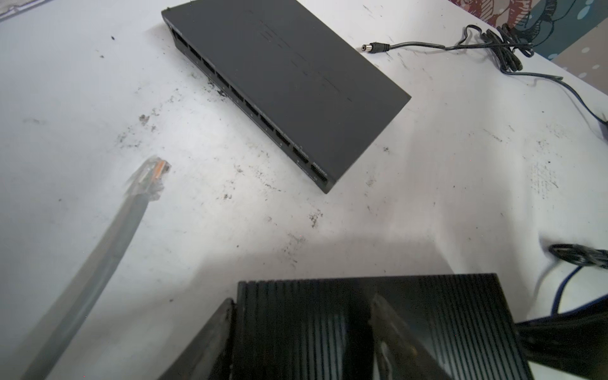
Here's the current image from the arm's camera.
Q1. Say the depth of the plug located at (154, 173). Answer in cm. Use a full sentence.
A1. The distance from the camera to the plug located at (154, 173) is 11.5 centimeters.

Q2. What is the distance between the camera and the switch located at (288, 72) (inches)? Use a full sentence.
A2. The switch located at (288, 72) is at a depth of 5.8 inches.

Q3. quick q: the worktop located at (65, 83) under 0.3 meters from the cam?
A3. yes

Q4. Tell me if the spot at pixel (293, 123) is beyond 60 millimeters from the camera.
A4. yes

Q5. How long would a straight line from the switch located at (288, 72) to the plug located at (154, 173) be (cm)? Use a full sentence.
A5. Measured in 3D, the distance from the switch located at (288, 72) to the plug located at (154, 173) is 10.3 centimeters.

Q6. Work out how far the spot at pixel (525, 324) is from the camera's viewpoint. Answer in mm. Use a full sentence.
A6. In this image, the depth of the spot at pixel (525, 324) is roughly 125 millimeters.

